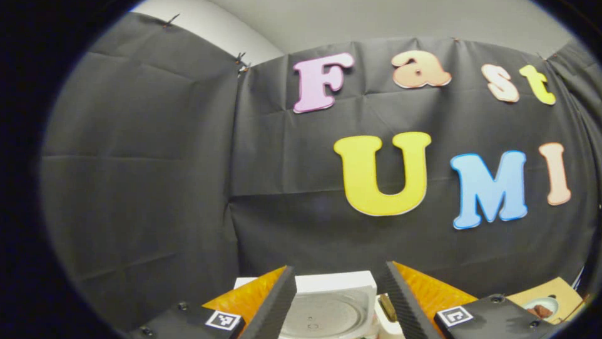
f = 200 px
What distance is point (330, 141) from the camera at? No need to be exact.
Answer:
32 inches
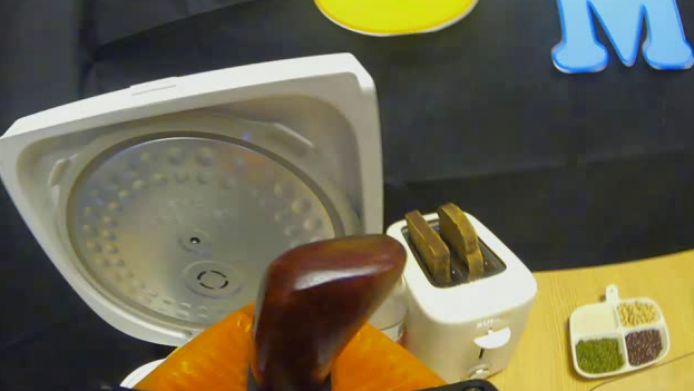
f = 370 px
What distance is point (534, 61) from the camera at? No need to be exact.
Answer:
20 inches
